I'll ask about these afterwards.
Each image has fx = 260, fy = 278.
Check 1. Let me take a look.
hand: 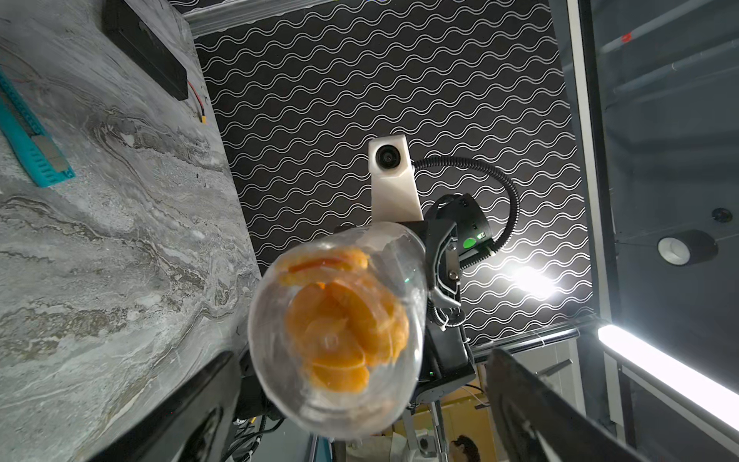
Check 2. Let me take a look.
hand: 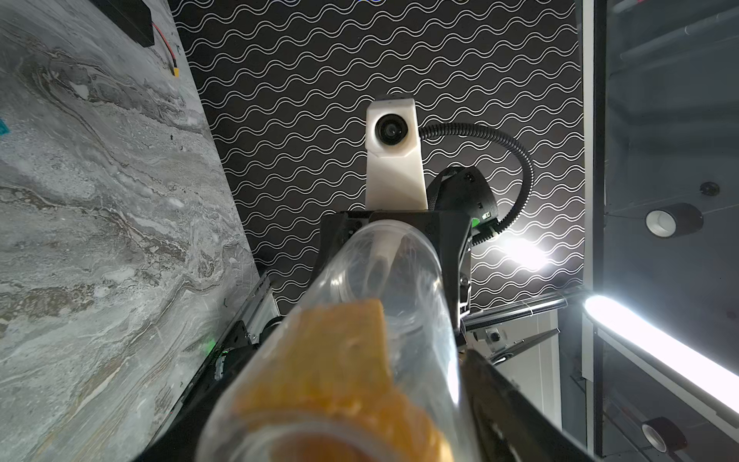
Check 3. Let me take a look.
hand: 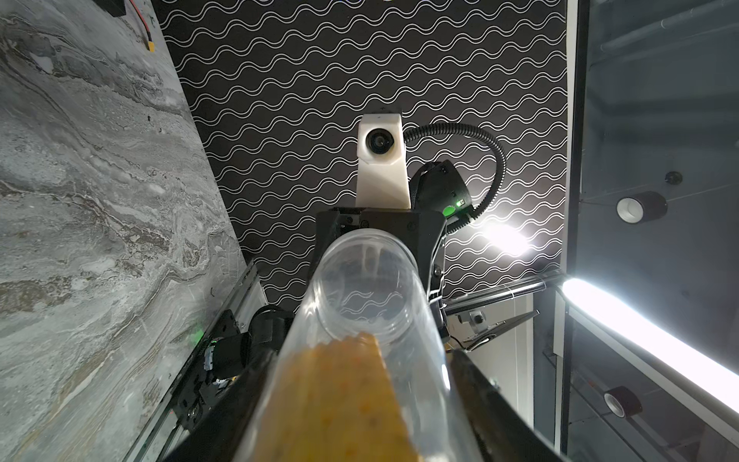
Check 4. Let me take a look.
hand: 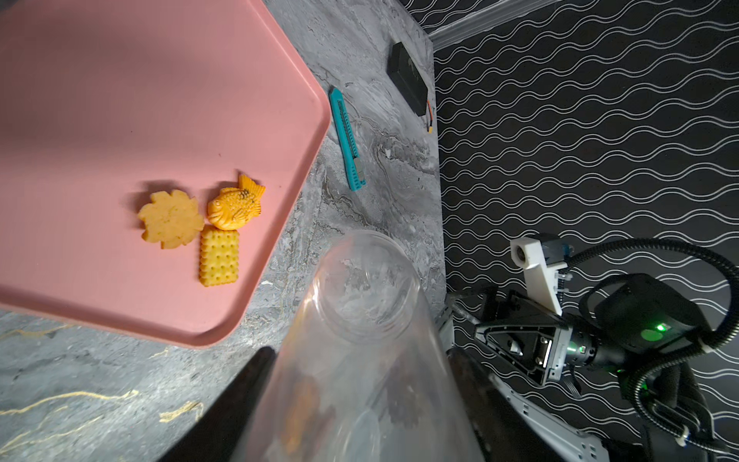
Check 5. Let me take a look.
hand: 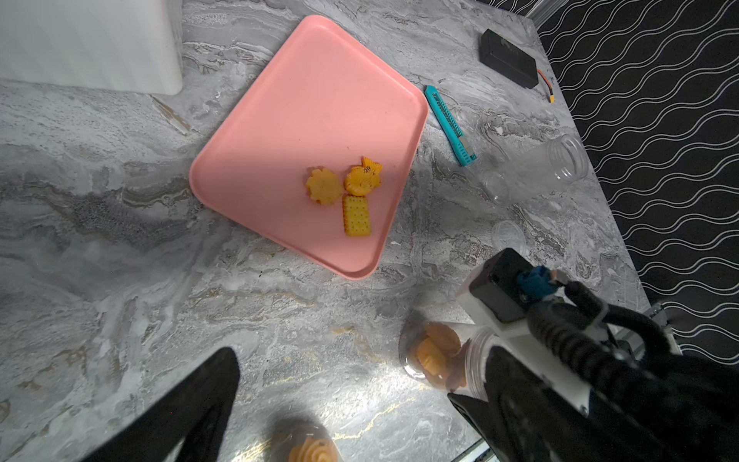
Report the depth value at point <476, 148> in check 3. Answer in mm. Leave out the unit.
685
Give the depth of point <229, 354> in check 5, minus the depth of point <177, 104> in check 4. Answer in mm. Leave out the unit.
-124
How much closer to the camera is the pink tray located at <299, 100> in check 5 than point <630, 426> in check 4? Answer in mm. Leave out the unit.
243
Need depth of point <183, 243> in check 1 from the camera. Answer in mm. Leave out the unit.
437
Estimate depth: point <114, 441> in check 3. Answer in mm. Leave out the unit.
277
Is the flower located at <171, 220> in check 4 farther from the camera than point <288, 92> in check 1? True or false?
false
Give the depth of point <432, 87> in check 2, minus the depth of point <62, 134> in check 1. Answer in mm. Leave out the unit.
357
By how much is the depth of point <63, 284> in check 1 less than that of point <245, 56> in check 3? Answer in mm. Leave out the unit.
336
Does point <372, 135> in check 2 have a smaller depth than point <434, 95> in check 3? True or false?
true
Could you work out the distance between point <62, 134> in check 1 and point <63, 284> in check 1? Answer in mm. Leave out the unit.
155
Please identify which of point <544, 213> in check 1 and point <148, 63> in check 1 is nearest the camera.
point <148, 63> in check 1
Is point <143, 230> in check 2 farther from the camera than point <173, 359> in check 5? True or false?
true
